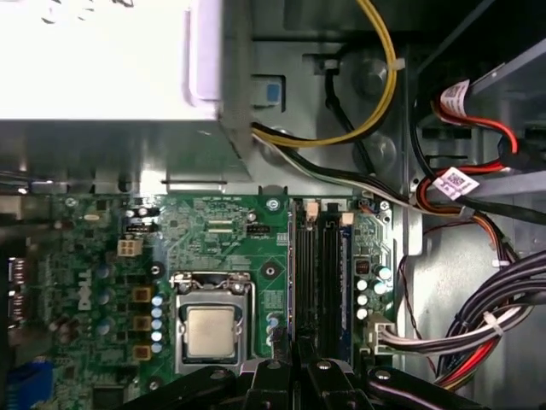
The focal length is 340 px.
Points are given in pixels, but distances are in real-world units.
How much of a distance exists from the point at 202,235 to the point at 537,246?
0.189 meters

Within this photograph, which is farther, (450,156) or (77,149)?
(450,156)

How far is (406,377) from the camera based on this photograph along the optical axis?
0.103 m

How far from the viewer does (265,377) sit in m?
0.098

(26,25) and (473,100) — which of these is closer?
(26,25)

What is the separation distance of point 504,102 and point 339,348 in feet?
0.546

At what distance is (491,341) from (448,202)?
8.0cm

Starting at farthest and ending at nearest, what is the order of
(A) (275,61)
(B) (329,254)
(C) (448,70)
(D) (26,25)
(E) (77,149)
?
(A) (275,61), (B) (329,254), (C) (448,70), (E) (77,149), (D) (26,25)

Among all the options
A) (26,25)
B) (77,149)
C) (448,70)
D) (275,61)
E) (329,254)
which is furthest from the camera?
(275,61)

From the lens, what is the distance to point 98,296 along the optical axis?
0.221 meters

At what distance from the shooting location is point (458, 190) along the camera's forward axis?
0.153 metres

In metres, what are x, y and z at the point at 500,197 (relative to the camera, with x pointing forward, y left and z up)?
(0.158, -0.108, 0.006)

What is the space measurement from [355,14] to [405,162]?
99 mm

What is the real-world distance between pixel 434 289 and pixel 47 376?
10.48 inches

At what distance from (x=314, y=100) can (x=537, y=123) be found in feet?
0.466

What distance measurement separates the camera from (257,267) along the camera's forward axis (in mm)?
222

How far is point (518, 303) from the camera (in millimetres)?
164

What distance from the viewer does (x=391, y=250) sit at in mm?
222

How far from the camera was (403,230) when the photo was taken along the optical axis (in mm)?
231

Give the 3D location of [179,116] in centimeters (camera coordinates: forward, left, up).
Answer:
(8.0, 2.2, 2.2)

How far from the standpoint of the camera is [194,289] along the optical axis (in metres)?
0.217

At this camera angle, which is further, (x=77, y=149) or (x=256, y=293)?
(x=256, y=293)

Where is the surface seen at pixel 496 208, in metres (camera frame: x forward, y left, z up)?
(0.157, -0.106, 0.000)
